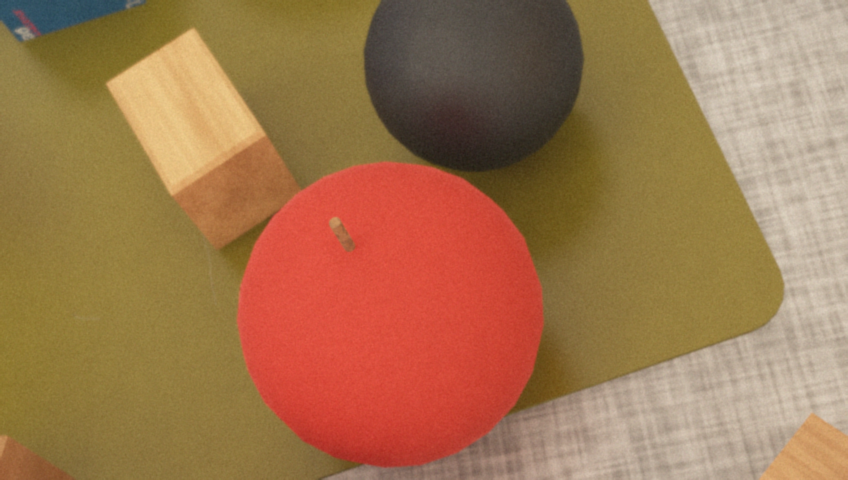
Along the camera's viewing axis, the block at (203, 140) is 311 mm out.
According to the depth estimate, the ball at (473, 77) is 280 mm from the camera.
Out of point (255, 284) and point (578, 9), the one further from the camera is point (578, 9).
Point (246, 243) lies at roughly 332 mm from the camera.
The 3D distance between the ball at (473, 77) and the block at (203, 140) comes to 77 mm.
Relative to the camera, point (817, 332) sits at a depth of 280 mm.
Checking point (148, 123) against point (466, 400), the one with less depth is point (466, 400).
